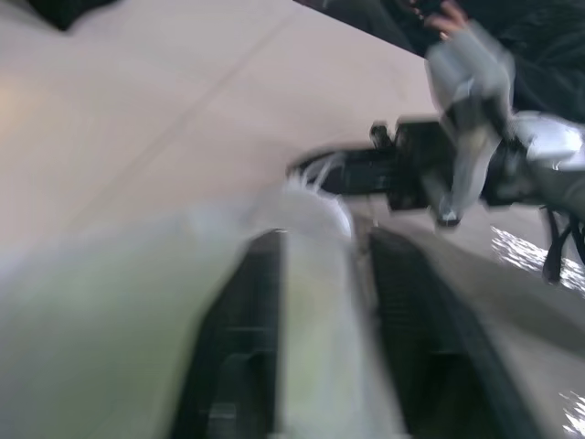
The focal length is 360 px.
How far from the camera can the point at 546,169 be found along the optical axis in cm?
22.0

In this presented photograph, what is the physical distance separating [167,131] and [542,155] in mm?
261

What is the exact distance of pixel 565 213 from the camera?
238 millimetres

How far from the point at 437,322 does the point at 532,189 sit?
0.210m

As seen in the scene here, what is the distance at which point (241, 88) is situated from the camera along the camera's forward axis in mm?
360

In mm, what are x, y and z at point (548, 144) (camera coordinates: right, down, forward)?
(158, -47, 220)

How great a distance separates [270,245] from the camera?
0.289ft

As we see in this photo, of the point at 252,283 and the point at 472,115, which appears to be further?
the point at 472,115

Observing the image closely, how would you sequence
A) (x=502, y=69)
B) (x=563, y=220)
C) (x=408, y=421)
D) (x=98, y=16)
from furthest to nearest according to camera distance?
(x=98, y=16) → (x=563, y=220) → (x=502, y=69) → (x=408, y=421)

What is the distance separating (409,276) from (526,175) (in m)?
0.196

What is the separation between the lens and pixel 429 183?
0.732 ft

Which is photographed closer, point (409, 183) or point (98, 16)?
point (409, 183)

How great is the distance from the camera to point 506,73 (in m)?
0.177

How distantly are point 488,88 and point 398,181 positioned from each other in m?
0.076

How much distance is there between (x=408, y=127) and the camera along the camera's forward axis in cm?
22.6

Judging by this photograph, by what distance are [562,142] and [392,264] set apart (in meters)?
0.215

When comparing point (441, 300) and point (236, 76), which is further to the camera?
point (236, 76)

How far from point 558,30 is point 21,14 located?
1.044 metres

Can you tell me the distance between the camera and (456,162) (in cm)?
20.8

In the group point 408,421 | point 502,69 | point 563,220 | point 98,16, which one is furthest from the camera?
point 98,16

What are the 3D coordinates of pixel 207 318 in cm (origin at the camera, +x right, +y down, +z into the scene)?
(-1.6, 1.8, 6.7)

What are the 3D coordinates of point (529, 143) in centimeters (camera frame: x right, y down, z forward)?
(14.5, -4.7, 21.9)

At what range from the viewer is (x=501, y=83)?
17.5cm
